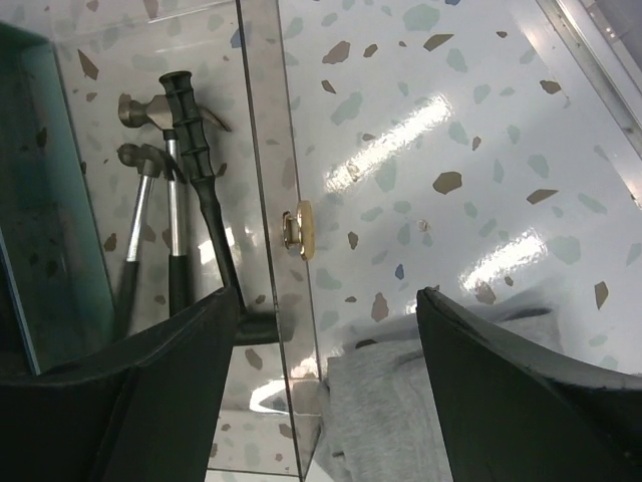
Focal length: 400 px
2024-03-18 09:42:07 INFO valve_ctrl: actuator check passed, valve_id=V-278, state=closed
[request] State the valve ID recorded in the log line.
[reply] V-278
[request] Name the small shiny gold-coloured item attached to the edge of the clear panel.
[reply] It looks like a metal knob or clasp.
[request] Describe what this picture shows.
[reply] A gripper's two dark fingers reach over a speckled terrazzo-style surface with a grey cloth on it, beside a clear container holding two claw hammers and a black mallet-like tool, with a teal bin at the left.
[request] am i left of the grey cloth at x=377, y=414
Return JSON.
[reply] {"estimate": true}
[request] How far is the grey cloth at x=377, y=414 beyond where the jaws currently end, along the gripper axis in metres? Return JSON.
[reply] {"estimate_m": 0.007}
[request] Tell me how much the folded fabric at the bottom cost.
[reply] I can't tell its price from the photo.
